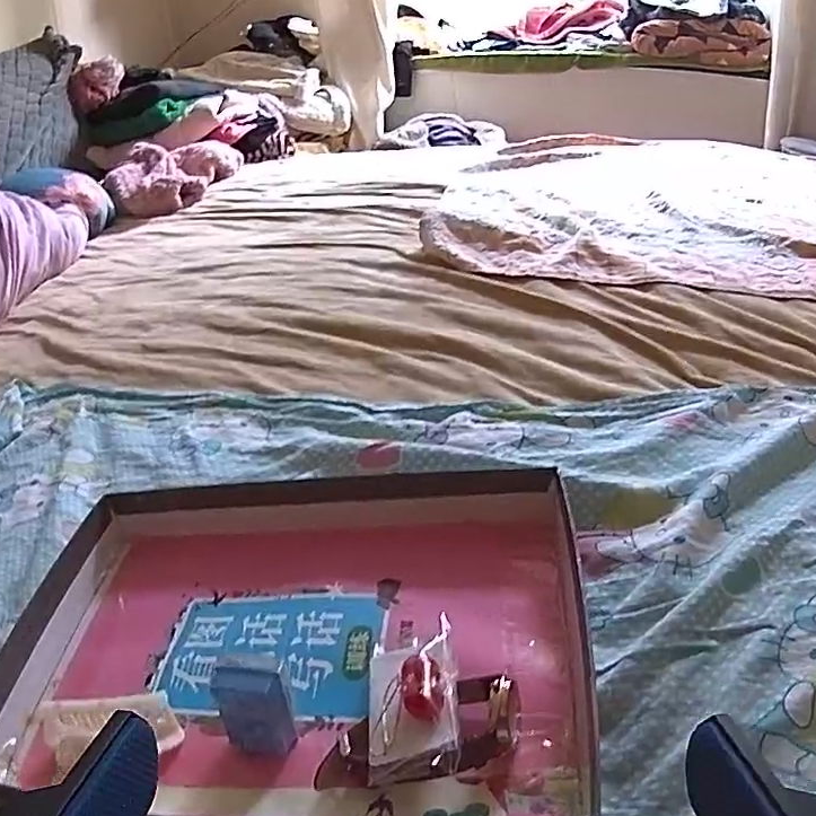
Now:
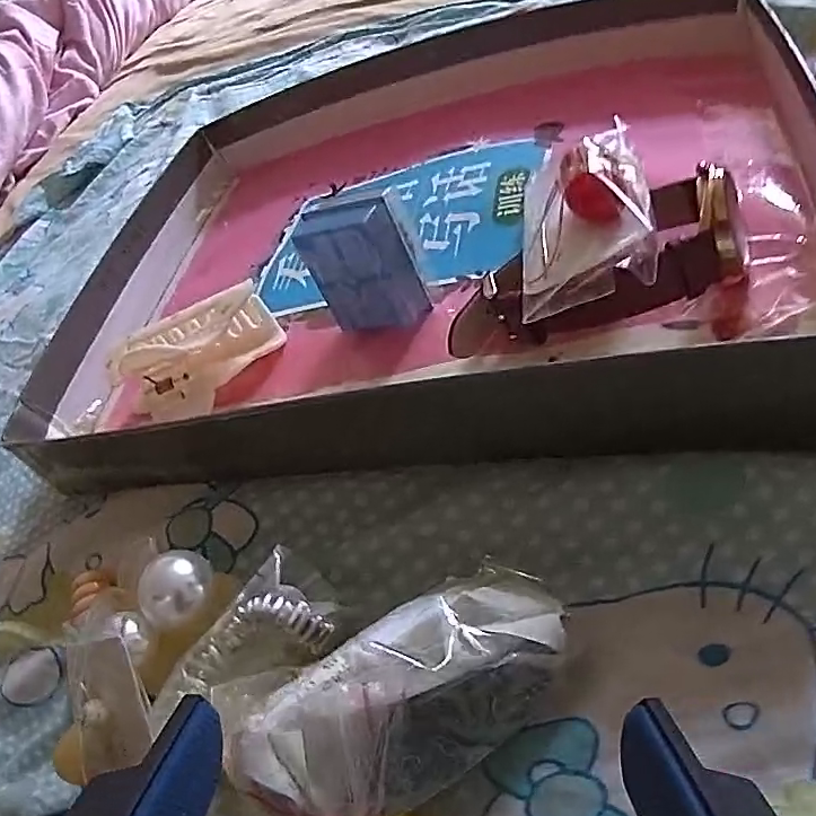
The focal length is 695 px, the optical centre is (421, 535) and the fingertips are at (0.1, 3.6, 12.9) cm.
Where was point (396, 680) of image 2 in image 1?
out of view
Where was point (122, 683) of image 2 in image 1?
out of view
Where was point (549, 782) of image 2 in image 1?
out of view
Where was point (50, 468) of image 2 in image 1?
out of view
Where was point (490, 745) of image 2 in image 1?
out of view
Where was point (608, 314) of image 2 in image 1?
[423, 777]
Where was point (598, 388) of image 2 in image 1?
out of view
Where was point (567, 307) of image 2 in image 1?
[397, 778]
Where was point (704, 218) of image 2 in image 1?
[492, 714]
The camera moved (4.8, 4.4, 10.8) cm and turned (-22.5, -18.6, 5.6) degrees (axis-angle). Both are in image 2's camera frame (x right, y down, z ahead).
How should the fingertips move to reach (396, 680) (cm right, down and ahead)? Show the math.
In image 1: out of view, so can't triangulate
Estimated depth ≈ 12.9 cm
Right of the camera = (x - centre x) × depth / focal length = (396 - 421) × 12.9 / 695 = -0.5 cm
Down from the camera = (y - centre y) × depth / focal length = (680 - 535) × 12.9 / 695 = 2.7 cm
Offset = (right, down, depth) - fingertips = (-0.5, 2.7, 12.9) - (0.1, 3.6, 12.9) = (-0.6, -0.9, 0.0) cm
Between the fingers? yes
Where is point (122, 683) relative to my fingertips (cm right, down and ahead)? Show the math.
In image 1: out of view, so can't triangulate
Estimated depth ≈ 14.5 cm
Right of the camera ≈ -6.8 cm
Down from the camera ≈ 3.4 cm
Offset = (right, down, depth) - fingertips = (-6.8, 3.4, 14.5) - (0.1, 3.6, 12.9) = (-6.9, -0.2, 1.6) cm
Between the fingers? no
